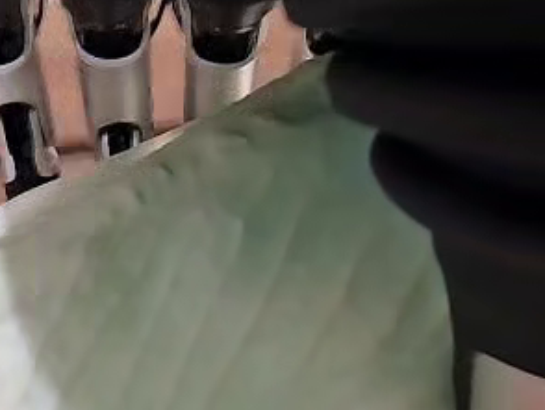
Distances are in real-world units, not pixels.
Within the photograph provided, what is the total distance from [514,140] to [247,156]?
0.056m

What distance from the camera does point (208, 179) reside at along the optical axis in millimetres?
106

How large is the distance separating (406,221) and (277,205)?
21mm

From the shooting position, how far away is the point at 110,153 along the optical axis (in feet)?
0.515

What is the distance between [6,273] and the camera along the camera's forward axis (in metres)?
0.094

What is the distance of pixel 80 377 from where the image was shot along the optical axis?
0.085m

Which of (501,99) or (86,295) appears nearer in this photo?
(501,99)

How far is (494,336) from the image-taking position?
74mm

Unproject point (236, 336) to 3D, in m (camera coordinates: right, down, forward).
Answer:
(-0.005, 0.020, 0.089)

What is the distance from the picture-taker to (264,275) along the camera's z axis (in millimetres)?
95

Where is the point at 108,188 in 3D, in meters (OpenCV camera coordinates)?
(-0.030, -0.003, 0.107)

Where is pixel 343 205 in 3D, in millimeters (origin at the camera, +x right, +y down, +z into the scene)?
(11, 0, 101)

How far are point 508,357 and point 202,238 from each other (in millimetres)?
48

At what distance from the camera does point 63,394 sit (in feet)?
0.274

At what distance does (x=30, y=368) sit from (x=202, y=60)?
88mm

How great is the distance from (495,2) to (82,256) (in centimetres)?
6.9

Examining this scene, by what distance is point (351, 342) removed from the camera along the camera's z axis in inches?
3.57

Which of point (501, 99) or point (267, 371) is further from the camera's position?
point (267, 371)

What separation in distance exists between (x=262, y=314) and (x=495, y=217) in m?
0.039

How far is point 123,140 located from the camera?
0.157m
